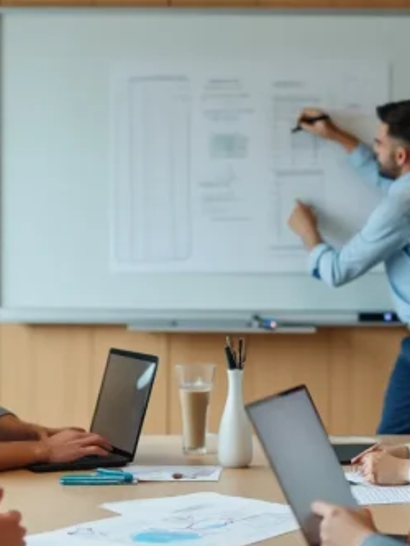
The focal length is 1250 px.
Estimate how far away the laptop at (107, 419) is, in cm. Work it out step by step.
Edge pixels: (27, 467), (157, 357)
True size across the line of sight ≈ 35.9 cm
Apparent size = √((157 − 27)² + (467 − 357)²) = 170 px
Depth = focal length × true size / apparent size = 1250 × 35.9 / 170 = 264.0 cm
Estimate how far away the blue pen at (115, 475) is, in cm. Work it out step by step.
Edge pixels: (95, 472), (135, 479)
True size across the line of sight ≈ 7.8 cm
Apparent size = √((135 − 95)² + (479 − 472)²) = 41 px
Depth = focal length × true size / apparent size = 1250 × 7.8 / 41 = 237.8 cm
